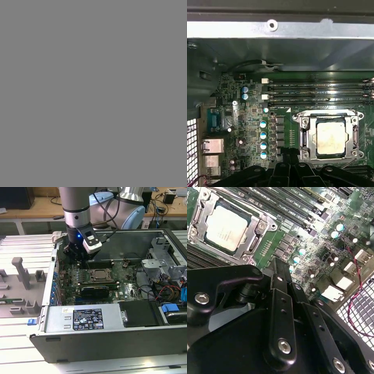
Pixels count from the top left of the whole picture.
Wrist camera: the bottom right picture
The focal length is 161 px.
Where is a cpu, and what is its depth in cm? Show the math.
Pixel: (226, 228)
Edge pixels: (207, 219), (241, 236)
Apparent size = √((241 − 207)² + (236 − 219)²) = 38 px
True size ≈ 4.4 cm
Distance from the camera = focal length × true size / apparent size = 161 × 4.4 / 38 = 18.6 cm
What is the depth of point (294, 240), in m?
0.20
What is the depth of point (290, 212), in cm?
18.3
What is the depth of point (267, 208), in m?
0.18
